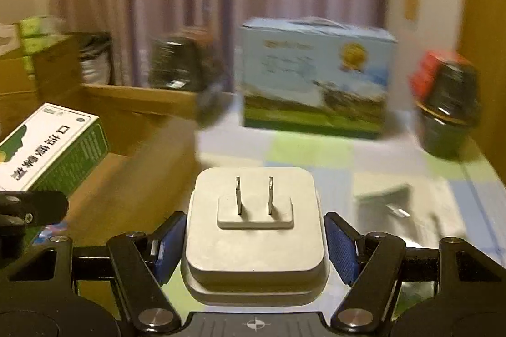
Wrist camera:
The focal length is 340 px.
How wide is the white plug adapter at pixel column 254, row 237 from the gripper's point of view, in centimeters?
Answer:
It's about 5.1 centimeters across.
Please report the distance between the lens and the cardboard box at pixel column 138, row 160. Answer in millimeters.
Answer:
It's 338 millimeters away.
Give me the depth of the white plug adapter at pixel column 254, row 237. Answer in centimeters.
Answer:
About 11.9 centimeters from the camera.
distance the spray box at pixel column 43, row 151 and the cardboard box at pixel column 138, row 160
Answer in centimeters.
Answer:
My estimate is 17.2 centimeters.
